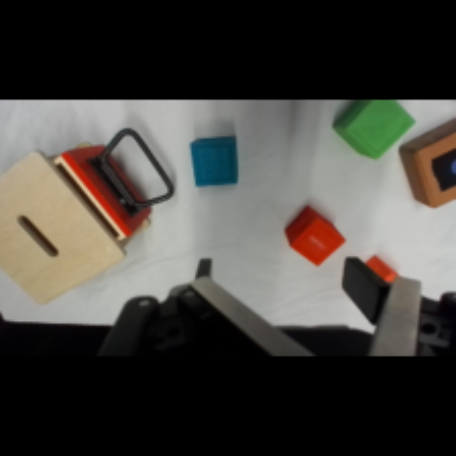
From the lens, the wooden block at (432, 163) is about 30.6 cm away.
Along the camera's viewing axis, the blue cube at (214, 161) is 31.1 cm out.
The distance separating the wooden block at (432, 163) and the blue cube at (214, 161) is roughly 27.1 cm.
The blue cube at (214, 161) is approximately 5.4 cm in width.
